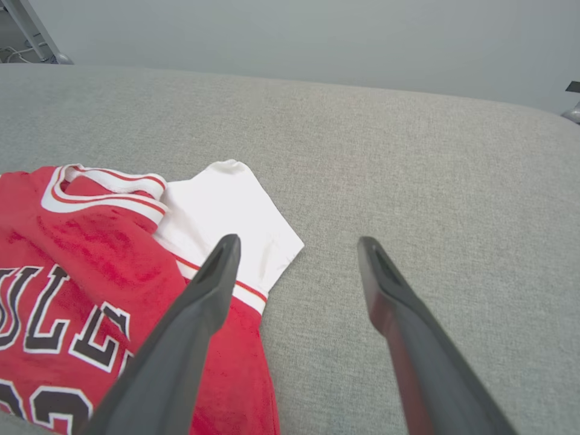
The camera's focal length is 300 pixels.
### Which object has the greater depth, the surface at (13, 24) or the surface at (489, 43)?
The surface at (13, 24) is deeper.

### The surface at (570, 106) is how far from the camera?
The camera is 53.1 cm from the surface at (570, 106).

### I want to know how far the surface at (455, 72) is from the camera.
53.6 cm.

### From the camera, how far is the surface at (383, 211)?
The camera is 25.9 cm from the surface at (383, 211).

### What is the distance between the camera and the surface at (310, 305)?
That's 21.6 cm.

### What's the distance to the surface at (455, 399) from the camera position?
The camera is 5.6 cm from the surface at (455, 399).

